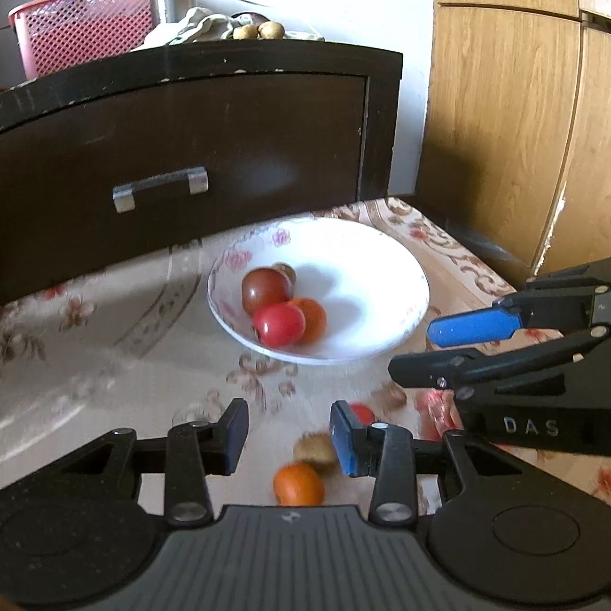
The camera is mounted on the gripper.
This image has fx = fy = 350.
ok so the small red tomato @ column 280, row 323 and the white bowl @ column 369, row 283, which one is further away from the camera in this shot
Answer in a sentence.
Between the small red tomato @ column 280, row 323 and the white bowl @ column 369, row 283, the one lying at greater depth is the white bowl.
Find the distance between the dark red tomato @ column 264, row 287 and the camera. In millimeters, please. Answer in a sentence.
From the viewpoint of this photo, the dark red tomato @ column 264, row 287 is 263 mm away.
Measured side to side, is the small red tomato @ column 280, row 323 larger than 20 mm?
Yes
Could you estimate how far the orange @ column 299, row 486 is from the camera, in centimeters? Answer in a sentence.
The distance between the lens and the orange @ column 299, row 486 is 17.4 cm.
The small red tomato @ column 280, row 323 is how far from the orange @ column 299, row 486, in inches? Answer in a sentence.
The distance of the orange @ column 299, row 486 from the small red tomato @ column 280, row 323 is about 4.0 in.
